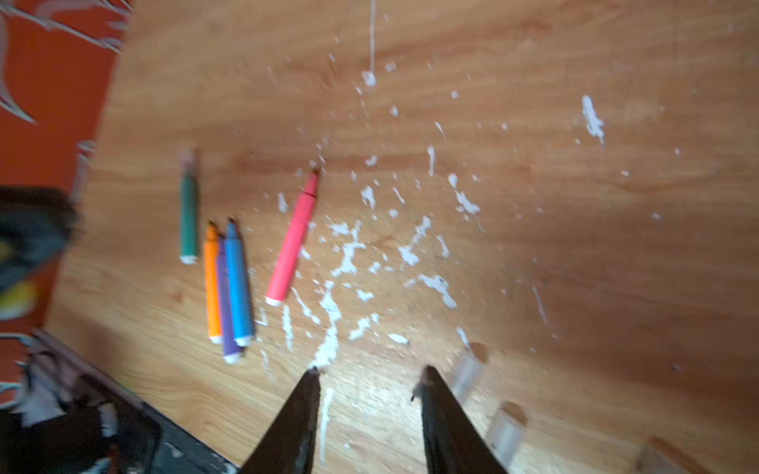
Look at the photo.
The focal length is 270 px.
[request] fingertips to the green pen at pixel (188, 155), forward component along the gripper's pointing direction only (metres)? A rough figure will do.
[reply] 0.30
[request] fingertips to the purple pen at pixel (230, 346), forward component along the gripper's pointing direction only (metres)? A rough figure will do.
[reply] 0.12
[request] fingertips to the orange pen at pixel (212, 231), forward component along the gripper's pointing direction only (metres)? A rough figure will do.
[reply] 0.20
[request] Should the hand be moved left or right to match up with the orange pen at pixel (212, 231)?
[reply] left
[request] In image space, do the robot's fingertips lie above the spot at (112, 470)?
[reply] yes
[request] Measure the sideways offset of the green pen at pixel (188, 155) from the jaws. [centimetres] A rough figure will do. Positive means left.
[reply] 24
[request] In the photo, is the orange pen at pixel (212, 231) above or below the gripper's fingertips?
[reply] above
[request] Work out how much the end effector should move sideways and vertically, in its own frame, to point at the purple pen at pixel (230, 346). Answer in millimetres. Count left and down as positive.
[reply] [129, 116]
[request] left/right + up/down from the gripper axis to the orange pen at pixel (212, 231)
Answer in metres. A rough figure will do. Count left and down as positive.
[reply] [0.17, 0.05]
